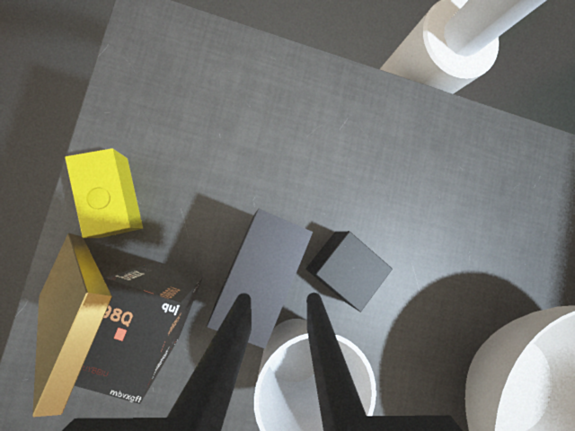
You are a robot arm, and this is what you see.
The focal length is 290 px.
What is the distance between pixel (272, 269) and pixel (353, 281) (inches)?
3.3
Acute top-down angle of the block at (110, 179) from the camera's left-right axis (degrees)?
77
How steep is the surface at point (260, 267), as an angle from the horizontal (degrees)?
0
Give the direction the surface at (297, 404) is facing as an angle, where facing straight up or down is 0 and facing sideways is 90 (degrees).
80
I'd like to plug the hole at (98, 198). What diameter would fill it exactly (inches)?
0.7
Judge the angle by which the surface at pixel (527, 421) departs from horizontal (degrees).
0
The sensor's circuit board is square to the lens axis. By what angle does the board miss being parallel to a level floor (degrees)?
10
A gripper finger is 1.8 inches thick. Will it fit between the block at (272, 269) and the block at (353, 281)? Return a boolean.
False
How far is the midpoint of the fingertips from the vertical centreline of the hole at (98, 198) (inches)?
5.7
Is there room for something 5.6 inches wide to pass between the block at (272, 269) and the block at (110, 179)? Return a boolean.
False
